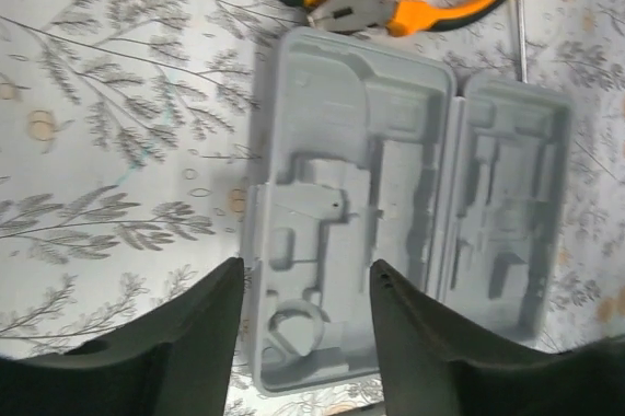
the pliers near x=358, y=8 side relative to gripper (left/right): right
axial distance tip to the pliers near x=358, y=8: 15.7cm
